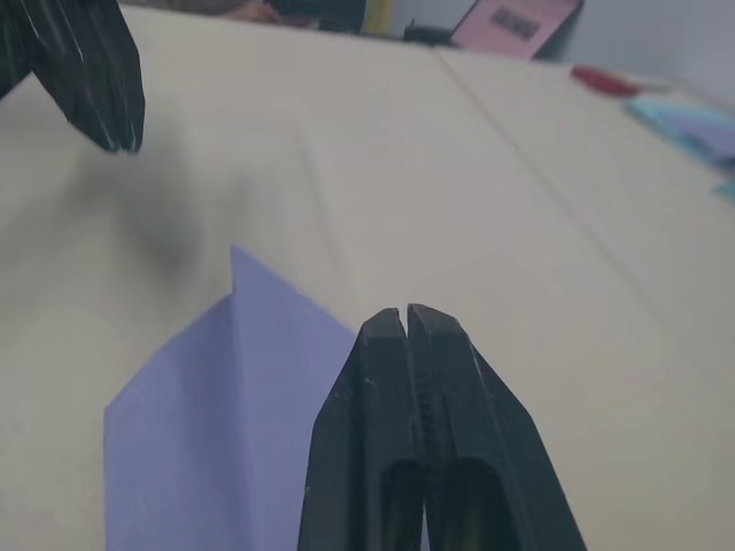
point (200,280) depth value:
0.210 m.
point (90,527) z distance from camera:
0.131 m.
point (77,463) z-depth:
0.143 m.
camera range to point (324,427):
0.064 m.
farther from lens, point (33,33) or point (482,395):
Point (33,33).
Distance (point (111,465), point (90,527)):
0.018 m.
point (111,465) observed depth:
0.144 m.
